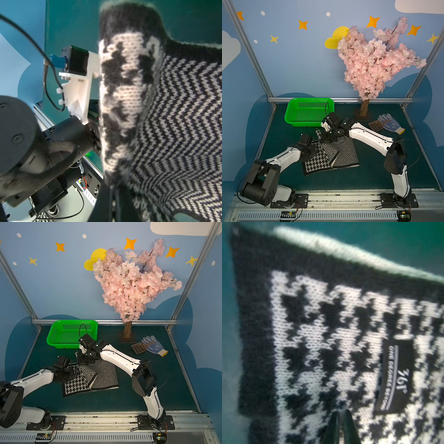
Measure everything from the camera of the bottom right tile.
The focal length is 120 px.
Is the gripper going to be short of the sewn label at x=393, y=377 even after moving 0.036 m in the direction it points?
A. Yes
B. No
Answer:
B
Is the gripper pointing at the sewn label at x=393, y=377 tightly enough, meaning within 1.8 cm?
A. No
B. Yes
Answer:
A
